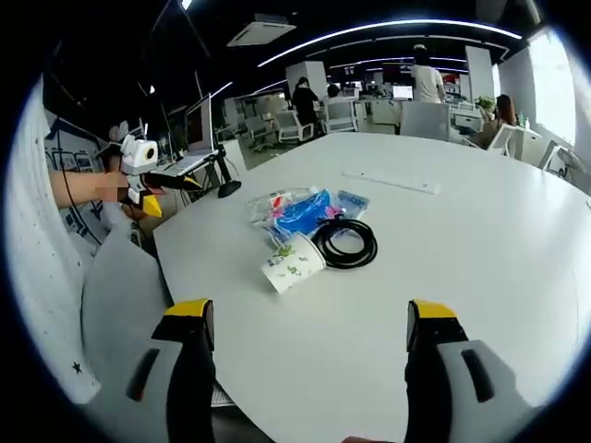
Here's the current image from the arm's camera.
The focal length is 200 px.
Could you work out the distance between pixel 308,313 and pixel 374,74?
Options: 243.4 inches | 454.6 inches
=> 243.4 inches
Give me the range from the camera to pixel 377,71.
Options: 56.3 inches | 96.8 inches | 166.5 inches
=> 166.5 inches
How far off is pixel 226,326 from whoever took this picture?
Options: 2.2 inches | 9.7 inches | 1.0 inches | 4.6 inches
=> 9.7 inches
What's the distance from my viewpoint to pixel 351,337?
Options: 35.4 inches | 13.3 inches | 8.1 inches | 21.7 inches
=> 8.1 inches
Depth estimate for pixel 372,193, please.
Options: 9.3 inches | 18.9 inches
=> 18.9 inches
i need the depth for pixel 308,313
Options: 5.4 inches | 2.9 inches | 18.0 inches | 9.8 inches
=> 9.8 inches
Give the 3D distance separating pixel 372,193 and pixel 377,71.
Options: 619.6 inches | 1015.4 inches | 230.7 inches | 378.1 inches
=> 230.7 inches
